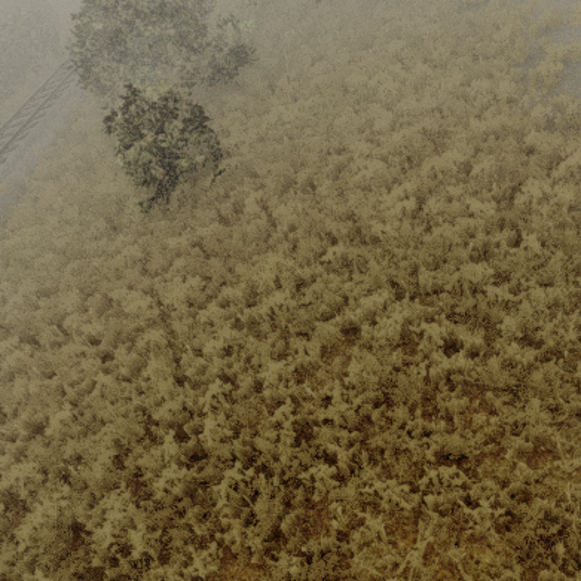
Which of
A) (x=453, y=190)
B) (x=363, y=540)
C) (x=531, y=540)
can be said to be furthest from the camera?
(x=453, y=190)

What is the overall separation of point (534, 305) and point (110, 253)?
10113 mm

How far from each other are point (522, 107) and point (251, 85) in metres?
9.65

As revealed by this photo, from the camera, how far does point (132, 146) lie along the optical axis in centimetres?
1204

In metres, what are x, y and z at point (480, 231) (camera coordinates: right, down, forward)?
(3.46, -1.05, 8.54)

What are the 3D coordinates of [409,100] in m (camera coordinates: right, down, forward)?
(3.15, -4.94, 12.70)

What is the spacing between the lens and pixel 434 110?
41.1ft

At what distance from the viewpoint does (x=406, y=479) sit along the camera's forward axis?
6.17 metres

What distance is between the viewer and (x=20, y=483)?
7.62m

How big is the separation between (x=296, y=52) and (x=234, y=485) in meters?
16.2

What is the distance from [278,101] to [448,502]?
13.6 meters

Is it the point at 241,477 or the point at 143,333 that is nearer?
the point at 241,477

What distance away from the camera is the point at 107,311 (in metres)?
10.9

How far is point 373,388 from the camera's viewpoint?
7.07m

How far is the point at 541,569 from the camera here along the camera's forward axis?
4950mm

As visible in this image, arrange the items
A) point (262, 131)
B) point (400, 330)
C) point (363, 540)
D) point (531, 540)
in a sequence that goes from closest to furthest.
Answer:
point (531, 540)
point (363, 540)
point (400, 330)
point (262, 131)

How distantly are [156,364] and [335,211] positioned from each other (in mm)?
5045

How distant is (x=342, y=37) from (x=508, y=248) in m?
12.4

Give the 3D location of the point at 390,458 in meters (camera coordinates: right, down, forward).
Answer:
(1.38, 2.33, 6.36)

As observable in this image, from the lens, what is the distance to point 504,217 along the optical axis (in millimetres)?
8401

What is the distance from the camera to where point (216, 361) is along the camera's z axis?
27.2 feet

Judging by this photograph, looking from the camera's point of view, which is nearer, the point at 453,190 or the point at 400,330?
the point at 400,330
